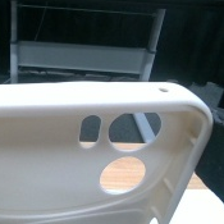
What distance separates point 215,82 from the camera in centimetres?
222.6

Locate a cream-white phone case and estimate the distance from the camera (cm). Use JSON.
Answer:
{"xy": [35, 176], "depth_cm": 8.7}

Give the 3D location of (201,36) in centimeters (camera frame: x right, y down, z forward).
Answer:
(57.4, -50.2, 201.9)

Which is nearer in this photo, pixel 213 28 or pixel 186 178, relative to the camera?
pixel 186 178

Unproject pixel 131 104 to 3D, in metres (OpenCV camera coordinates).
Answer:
(0.005, -0.002, 0.079)

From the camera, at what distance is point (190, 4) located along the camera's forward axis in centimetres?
95.1

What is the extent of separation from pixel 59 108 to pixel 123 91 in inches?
0.81

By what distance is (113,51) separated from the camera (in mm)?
1605

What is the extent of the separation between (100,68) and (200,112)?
5.190ft

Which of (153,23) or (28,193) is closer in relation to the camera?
(28,193)

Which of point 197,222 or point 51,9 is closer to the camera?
point 197,222

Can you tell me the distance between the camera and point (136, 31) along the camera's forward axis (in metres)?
1.661

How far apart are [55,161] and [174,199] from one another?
46mm

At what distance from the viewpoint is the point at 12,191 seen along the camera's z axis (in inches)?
3.42

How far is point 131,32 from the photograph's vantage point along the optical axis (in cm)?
166.3

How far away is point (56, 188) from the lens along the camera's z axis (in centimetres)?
9.4

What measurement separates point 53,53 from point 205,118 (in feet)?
5.046

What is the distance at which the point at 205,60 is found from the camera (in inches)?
83.28
